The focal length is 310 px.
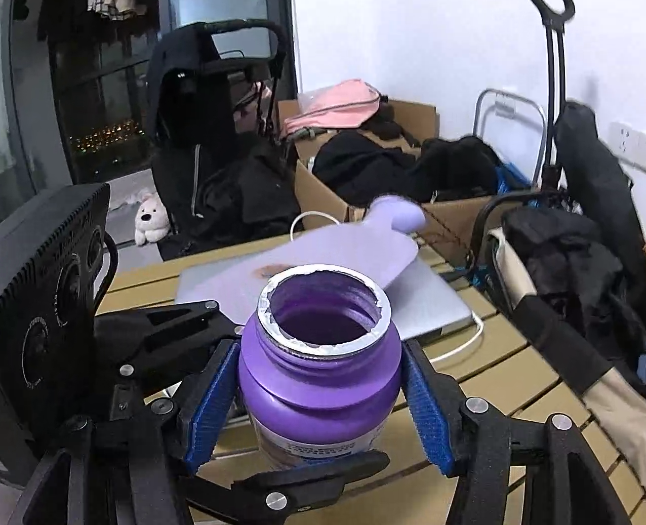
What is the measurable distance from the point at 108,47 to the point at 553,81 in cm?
340.0

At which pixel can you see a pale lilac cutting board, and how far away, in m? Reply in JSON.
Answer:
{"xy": [324, 254], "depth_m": 0.349}

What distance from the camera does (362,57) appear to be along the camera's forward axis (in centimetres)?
136.7

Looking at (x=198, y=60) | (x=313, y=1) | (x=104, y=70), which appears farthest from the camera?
(x=104, y=70)

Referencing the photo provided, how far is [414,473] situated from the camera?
0.635 feet

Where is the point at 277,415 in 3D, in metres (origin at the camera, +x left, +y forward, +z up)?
(0.016, 0.097, -0.052)

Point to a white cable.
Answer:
[466, 345]

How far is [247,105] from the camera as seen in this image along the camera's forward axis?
3.280 feet

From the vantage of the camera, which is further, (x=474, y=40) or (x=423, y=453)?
(x=474, y=40)

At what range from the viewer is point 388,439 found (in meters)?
0.223

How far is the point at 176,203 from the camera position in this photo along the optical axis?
92.7 centimetres

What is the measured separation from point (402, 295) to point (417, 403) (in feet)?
0.796

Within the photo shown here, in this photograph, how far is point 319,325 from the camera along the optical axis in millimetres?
133

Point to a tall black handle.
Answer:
(547,1)

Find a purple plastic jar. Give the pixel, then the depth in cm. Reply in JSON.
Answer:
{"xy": [319, 365], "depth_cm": 9.1}

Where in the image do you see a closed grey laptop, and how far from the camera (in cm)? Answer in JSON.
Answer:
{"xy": [431, 305], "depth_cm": 31.6}

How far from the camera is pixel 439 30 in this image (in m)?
0.867

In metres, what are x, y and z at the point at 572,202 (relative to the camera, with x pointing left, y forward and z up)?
(-0.472, 0.443, 0.113)

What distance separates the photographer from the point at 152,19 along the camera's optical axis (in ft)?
6.508

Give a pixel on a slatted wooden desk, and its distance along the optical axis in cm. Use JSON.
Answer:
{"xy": [517, 375], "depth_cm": 25.4}

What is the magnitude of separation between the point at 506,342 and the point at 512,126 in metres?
0.775

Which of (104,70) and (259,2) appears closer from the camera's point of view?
(259,2)

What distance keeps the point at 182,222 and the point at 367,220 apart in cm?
75.9
